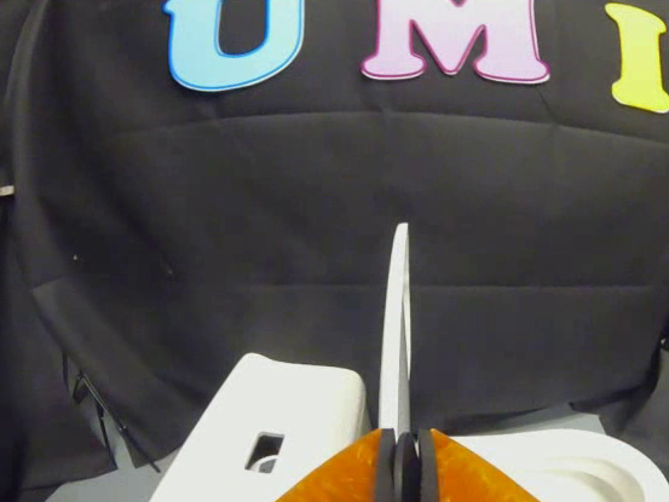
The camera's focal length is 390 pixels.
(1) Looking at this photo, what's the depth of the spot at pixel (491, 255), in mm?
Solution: Approximately 827 mm.
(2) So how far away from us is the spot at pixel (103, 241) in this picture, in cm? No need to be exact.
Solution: Approximately 92 cm.
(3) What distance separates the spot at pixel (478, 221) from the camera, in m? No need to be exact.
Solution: Approximately 0.80 m.
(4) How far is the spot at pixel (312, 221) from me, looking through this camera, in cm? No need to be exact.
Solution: Approximately 85 cm.
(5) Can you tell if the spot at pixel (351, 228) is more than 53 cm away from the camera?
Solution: Yes.
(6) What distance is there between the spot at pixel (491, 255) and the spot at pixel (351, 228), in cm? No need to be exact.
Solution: Approximately 32 cm.
